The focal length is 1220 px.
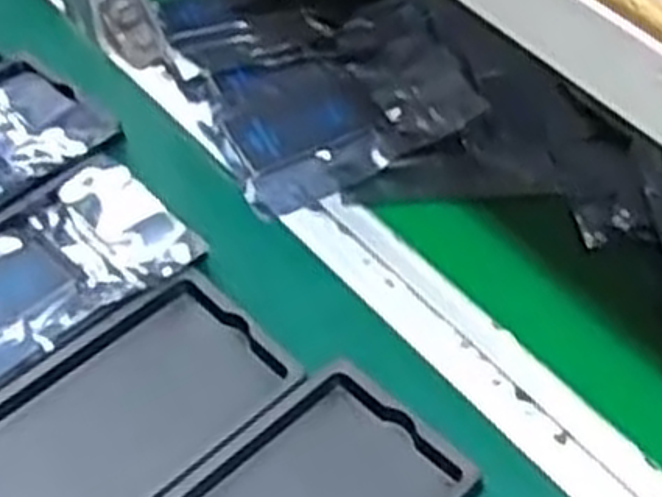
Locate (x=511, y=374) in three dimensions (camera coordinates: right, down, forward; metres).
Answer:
(0.088, 0.062, 0.598)

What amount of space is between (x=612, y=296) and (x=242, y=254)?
0.191 m

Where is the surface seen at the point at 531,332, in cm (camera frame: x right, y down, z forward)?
(10.5, 4.4, 64.0)

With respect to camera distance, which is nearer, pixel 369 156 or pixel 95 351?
pixel 95 351

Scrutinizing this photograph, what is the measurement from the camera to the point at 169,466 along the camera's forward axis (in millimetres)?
541

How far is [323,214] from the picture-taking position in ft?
2.191

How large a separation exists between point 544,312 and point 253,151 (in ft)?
0.598

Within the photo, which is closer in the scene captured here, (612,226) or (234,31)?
(612,226)

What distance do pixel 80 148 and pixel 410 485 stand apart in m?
0.273

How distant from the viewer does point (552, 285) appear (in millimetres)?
638

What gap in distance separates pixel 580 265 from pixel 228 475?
21.6cm

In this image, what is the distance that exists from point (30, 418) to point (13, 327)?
5.0 centimetres

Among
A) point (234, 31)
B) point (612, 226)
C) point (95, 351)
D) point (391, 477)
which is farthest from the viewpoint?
point (234, 31)

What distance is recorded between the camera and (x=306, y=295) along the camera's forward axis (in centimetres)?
61.9

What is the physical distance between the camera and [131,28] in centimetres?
74.5

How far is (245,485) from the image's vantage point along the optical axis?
548 mm

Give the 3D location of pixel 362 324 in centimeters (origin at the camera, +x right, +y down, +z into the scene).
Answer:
(1.6, 3.8, 60.7)

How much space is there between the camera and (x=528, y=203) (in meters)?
0.662

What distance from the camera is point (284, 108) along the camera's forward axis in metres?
0.705

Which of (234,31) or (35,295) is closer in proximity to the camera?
(35,295)

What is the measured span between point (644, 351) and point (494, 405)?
0.085 metres

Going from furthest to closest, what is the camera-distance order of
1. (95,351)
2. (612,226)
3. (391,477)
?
(612,226) > (95,351) > (391,477)

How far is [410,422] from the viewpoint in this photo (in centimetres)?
55.5
